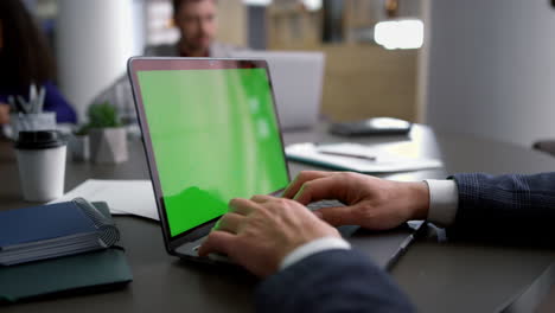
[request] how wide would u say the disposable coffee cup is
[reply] 69mm.
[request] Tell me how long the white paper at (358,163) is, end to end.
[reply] 283mm.
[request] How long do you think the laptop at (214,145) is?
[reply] 407mm.
